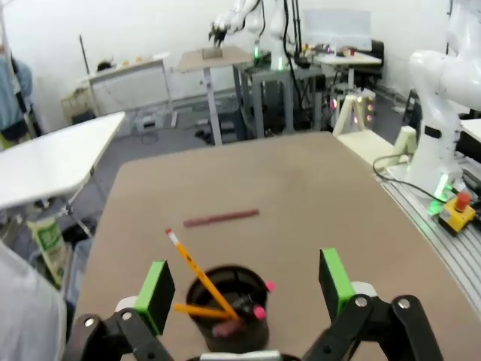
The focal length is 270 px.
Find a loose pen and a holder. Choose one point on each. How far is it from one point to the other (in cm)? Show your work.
Loose pen: pixel (222, 218), depth ≈ 49.7 cm
Holder: pixel (226, 308), depth ≈ 26.7 cm
Offset across the image ≈ 7.2 cm
Depth offset = 49.7 − 26.7 = 23.0 cm
Straight-line distance = √(offset across the image² + depth offset²) = √(7.2² + 23.0²) = 24.1 cm
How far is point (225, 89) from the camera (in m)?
4.036
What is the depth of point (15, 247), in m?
1.806
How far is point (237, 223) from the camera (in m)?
0.487
